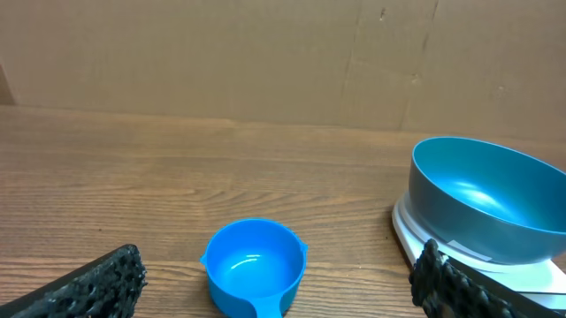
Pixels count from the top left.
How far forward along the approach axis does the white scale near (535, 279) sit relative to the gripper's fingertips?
13.1cm
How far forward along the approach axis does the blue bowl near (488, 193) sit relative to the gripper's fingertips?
23.3cm
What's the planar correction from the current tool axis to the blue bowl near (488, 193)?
25.7cm to the right, 12.3cm down
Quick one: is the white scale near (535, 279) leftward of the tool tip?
no
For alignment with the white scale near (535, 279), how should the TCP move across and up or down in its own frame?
24.9cm to the right, 15.9cm down
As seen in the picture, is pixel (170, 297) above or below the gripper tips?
below
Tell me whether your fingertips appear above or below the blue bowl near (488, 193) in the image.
below
